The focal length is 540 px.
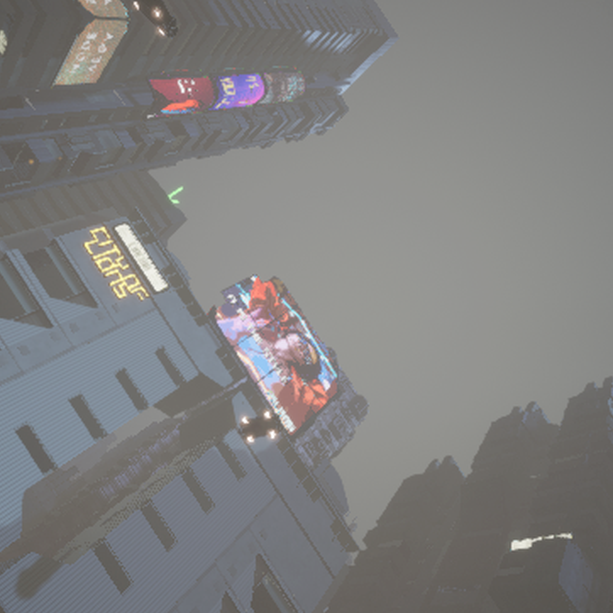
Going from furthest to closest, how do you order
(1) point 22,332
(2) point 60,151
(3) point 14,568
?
(2) point 60,151, (1) point 22,332, (3) point 14,568

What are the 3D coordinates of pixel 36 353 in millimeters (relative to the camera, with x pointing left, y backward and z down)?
(26007, -48264, 4489)

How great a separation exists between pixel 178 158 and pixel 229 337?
88.3ft

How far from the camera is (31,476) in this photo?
4281 cm

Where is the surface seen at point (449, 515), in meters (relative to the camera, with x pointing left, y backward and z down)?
(-19.72, -79.54, 30.20)

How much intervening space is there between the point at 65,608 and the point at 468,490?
5489 centimetres

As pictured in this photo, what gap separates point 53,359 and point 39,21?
3010 cm

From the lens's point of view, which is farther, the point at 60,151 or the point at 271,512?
the point at 271,512

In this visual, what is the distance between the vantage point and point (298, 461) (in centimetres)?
6634

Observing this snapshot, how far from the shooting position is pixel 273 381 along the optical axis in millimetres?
69478

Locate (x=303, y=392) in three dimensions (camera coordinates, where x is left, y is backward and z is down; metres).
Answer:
(0.86, -72.84, 11.71)

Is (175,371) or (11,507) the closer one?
(11,507)

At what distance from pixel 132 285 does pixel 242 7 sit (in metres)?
40.2

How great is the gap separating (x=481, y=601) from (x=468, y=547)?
9.97 m

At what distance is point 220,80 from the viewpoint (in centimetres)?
7783

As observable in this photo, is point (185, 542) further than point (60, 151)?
No

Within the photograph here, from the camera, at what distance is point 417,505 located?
3111 inches

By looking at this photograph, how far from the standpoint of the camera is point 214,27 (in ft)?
214

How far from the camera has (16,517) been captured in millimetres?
40481

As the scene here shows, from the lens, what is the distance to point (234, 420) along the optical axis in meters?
62.4

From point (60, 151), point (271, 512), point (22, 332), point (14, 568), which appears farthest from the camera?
point (271, 512)

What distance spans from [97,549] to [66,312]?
23436mm

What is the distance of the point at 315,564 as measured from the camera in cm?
6100
